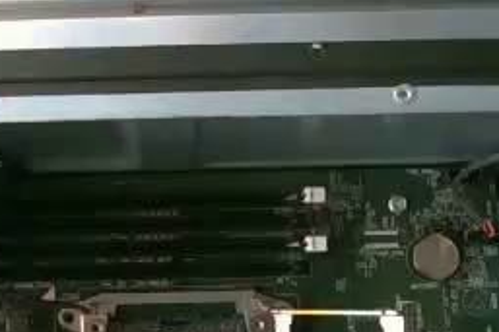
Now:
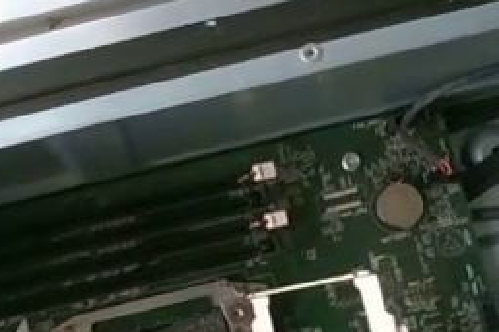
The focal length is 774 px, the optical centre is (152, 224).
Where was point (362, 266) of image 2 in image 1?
[388, 306]
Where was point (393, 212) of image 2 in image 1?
[427, 261]
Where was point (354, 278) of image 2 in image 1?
[380, 316]
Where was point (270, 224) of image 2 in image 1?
[309, 247]
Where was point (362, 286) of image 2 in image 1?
[387, 325]
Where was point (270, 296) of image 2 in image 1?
[294, 315]
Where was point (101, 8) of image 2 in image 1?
[188, 5]
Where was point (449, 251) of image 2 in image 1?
[473, 310]
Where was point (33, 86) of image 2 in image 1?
[136, 68]
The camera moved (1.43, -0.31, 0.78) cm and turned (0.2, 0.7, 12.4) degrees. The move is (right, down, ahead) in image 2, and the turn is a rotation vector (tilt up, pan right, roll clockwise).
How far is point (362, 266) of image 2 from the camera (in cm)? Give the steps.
Match in image 1: (388, 306)
Lens distortion: small
With the camera's turn undone = (388, 306) rotated by (-0.2, -0.7, -12.4) degrees = (390, 257)
Parallax in x = 390 - 362 = 28 px
Pixels from centre = 390 - 152 = 238 px
Depth = (focal length * move right - pixels from centre * move ahead) / parallax = (774 * 1.43 - 238 * 0.78) / 28 = (1106.82 - 185.64) / 28 = 921.18 / 28 = 32.9 cm
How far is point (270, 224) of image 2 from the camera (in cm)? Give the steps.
Match in image 1: (309, 247)
Lens distortion: small
With the camera's turn undone = (309, 247) rotated by (-0.2, -0.7, -12.4) degrees = (301, 216)
Parallax in x = 301 - 270 = 31 px
Pixels from centre = 301 - 152 = 149 px
Depth = (focal length * move right - pixels from centre * move ahead) / parallax = (774 * 1.43 - 149 * 0.78) / 31 = (1106.82 - 116.22) / 31 = 990.6 / 31 = 32.0 cm
